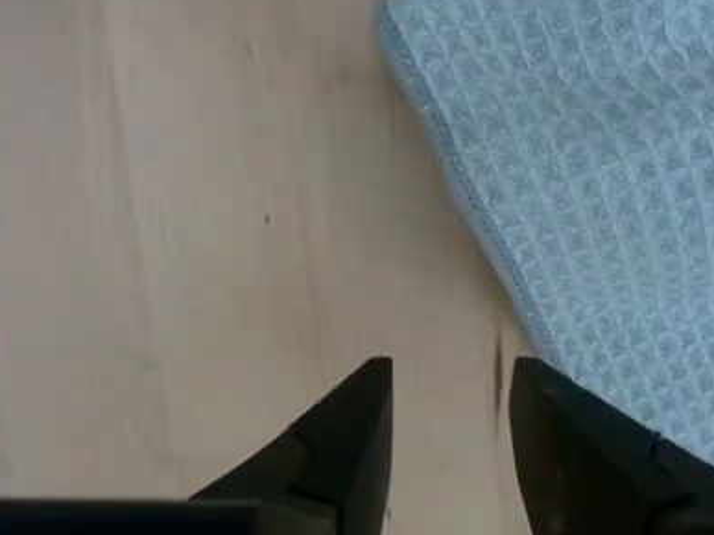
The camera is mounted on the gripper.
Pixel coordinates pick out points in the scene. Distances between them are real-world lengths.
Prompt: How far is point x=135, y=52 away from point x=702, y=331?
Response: 17.7cm

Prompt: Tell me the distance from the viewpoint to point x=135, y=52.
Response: 16.7cm

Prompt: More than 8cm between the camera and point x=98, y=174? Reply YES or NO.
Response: YES

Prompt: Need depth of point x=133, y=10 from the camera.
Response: 16.6cm

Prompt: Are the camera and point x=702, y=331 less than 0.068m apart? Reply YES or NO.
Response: NO

